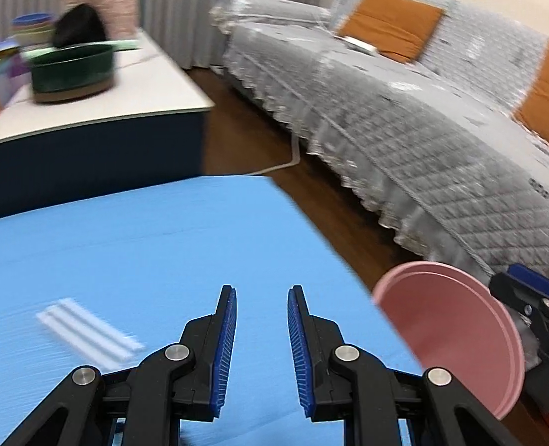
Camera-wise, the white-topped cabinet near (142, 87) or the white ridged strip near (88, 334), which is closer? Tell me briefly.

The white ridged strip, by the look of it.

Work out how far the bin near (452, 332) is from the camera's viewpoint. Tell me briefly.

Roughly 413 mm.

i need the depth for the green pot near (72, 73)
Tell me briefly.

294 mm from the camera.

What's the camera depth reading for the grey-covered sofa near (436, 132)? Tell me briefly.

605 mm, roughly.

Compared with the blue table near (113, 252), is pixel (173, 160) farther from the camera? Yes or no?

yes

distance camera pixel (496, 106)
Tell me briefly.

It's 887 mm away.

